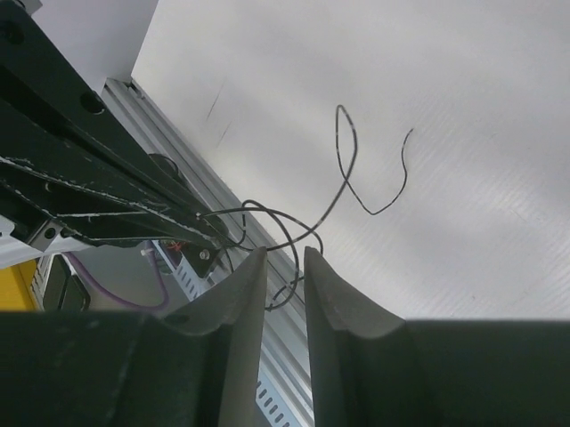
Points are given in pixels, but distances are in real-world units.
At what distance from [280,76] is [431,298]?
0.275 metres

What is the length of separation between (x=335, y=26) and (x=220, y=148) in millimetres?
194

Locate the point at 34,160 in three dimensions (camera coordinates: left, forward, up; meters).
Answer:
(0.095, 0.130, 0.022)

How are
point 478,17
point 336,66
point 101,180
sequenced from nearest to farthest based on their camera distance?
point 101,180 < point 478,17 < point 336,66

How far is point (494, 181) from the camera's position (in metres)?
0.264

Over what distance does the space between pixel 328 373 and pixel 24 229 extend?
172mm

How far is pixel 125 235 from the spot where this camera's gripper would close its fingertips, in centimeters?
8.6

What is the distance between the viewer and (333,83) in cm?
34.4

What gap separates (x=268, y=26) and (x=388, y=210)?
25.2cm

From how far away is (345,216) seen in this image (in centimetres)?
34.0

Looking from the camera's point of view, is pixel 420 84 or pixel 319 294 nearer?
pixel 319 294

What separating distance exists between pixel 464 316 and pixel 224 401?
0.876 ft

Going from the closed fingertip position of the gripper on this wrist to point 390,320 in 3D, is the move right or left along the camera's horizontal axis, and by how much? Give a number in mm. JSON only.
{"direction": "right", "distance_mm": 24}

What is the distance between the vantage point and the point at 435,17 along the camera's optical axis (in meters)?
0.287

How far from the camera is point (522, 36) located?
0.828 feet

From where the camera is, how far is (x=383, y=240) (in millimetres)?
318

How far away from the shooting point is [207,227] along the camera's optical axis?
162 mm

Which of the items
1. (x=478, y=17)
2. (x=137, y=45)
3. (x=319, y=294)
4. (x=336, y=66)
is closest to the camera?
(x=319, y=294)

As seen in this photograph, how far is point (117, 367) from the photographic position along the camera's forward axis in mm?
32

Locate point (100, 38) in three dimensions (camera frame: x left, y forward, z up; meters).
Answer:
(0.301, 0.558, 0.292)

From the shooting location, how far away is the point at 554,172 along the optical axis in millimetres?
243

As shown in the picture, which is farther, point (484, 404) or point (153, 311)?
point (153, 311)

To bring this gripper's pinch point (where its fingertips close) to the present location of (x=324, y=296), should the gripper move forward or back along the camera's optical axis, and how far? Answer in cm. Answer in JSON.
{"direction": "back", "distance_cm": 5.8}

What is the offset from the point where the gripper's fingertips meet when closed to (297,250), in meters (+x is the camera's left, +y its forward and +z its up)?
(-0.014, 0.225, -0.017)

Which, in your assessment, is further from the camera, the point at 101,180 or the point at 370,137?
the point at 370,137

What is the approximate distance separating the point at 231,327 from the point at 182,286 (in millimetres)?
451

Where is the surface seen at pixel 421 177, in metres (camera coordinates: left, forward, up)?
(-0.116, 0.297, 0.035)
